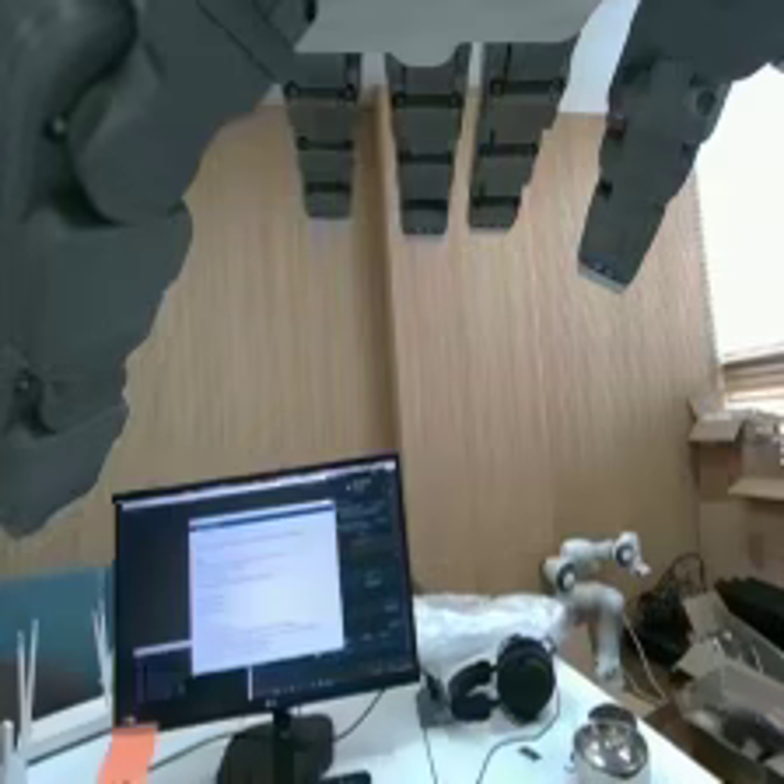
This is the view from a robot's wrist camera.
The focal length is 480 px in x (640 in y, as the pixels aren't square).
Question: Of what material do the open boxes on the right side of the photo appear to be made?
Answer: Brown cardboard

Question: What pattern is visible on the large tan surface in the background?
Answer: It has a fine, streaked grain that runs mostly vertically.

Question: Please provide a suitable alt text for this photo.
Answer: Dark robotic fingers hang over a white desk with a lit monitor and black headphones, with a small white robotic arm nearby.

Question: What's the physical length of the monitor at column 271, row 586?
Answer: 532 mm

